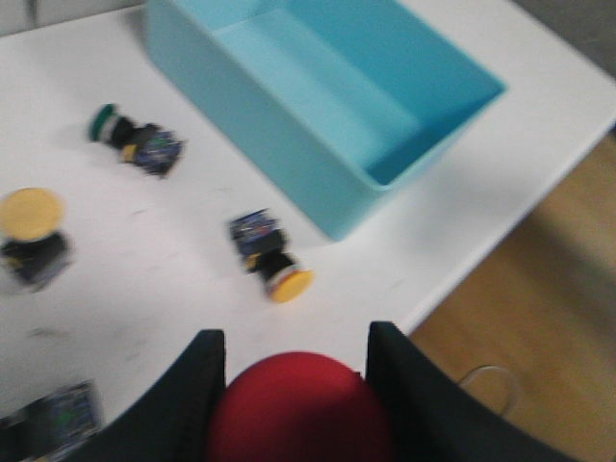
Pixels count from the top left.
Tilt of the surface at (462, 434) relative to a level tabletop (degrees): 51
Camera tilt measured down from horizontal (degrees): 54
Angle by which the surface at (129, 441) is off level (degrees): 45
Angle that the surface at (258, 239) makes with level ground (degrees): 4
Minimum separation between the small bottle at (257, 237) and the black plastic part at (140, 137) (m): 0.103
